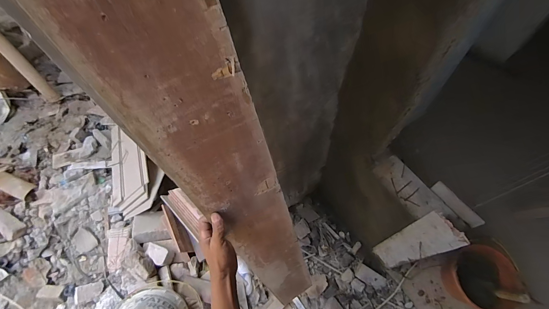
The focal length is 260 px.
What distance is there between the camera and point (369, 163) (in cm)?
102.3

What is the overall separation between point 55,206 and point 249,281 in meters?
1.22

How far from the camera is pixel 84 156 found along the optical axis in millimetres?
1738

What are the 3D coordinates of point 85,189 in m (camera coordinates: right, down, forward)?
(-1.123, 0.207, 1.539)

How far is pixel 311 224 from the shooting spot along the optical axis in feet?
5.11

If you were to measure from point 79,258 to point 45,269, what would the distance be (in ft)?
0.89

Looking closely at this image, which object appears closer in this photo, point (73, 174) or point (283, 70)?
point (283, 70)

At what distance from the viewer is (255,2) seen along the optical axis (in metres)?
0.44

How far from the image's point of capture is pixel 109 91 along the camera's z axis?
12.07 inches

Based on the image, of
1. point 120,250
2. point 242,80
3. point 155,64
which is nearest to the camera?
point 155,64

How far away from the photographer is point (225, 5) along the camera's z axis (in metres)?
0.41

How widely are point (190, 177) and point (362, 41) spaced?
0.59 meters

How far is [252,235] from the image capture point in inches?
27.29

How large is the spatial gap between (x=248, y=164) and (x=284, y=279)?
759 mm

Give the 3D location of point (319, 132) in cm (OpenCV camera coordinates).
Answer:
(17.6, -8.4, 100.7)

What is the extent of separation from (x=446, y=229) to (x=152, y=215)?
52.35 inches

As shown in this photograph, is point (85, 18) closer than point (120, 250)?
Yes

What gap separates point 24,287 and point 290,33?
218.6 cm

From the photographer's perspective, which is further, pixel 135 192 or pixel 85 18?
pixel 135 192

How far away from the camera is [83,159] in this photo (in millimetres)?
1729

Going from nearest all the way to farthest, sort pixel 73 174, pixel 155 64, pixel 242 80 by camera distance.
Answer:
pixel 155 64 < pixel 242 80 < pixel 73 174

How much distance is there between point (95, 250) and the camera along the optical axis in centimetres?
152.0

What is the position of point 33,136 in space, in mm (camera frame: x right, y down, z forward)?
(-1697, -128, 1825)
